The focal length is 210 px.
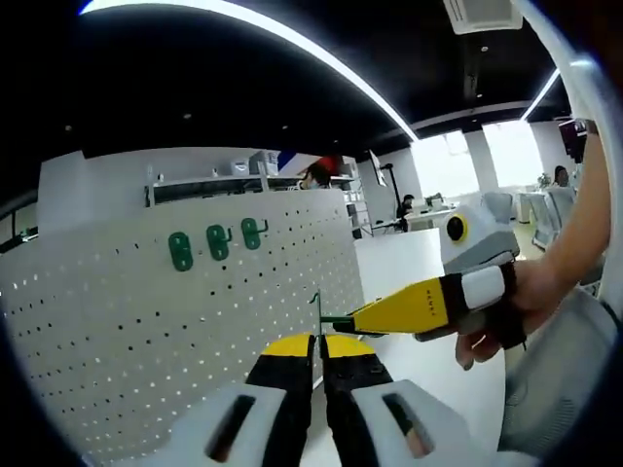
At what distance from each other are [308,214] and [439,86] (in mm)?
4441

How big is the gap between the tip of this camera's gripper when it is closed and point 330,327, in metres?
0.29

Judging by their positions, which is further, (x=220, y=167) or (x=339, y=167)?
(x=339, y=167)

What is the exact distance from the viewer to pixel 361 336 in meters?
0.47

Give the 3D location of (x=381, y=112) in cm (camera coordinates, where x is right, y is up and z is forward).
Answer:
(137.4, 259.0, 352.4)

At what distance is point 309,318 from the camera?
1.132 ft

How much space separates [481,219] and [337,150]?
16.448ft

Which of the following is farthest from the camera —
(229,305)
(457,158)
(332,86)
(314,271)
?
(457,158)

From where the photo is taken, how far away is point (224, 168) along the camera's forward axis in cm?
273.0

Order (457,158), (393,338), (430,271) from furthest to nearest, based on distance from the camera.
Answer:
1. (457,158)
2. (430,271)
3. (393,338)

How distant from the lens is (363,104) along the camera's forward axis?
3.14m

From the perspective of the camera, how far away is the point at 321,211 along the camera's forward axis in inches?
16.02

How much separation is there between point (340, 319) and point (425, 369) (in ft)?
1.10

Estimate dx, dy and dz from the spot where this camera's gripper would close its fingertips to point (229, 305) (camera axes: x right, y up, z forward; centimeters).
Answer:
(-10.7, -3.7, 11.4)

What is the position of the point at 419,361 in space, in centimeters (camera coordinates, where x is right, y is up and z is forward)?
(21.1, -24.9, 32.1)

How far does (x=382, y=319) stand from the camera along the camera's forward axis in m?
0.10

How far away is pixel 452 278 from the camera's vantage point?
3.86 inches

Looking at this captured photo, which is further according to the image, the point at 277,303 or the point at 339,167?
the point at 339,167

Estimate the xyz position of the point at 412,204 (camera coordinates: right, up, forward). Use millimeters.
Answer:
(1963, 665, 3780)

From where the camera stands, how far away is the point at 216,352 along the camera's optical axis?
211 millimetres

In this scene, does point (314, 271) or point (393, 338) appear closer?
point (314, 271)

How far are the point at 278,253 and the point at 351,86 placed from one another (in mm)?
3307

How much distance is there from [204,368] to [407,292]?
248 mm

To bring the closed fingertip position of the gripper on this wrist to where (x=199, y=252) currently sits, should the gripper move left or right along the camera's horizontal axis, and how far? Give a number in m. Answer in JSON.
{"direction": "left", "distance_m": 0.134}

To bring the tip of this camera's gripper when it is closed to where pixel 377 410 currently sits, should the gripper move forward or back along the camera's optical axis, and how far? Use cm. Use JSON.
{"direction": "back", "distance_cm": 8.0}

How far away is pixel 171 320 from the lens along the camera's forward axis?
0.18m

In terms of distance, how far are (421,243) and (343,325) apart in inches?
53.92
